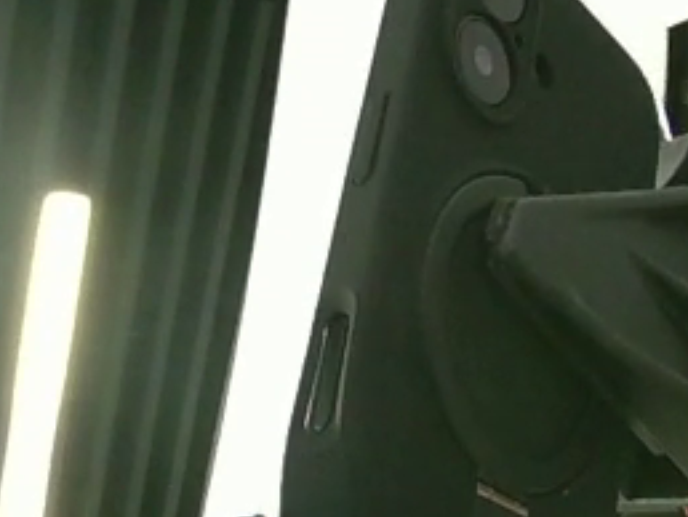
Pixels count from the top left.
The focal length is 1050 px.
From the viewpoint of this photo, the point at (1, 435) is 2.03 m away.
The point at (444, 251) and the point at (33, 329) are 1.99 m apart.
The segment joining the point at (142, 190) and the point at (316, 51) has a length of 1.34 m.
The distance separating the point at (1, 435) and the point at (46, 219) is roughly 0.43 m.
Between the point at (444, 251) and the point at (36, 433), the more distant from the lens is the point at (36, 433).
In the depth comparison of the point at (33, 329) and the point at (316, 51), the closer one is the point at (316, 51).
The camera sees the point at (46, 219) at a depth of 2.02 m.
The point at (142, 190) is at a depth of 2.20 m.
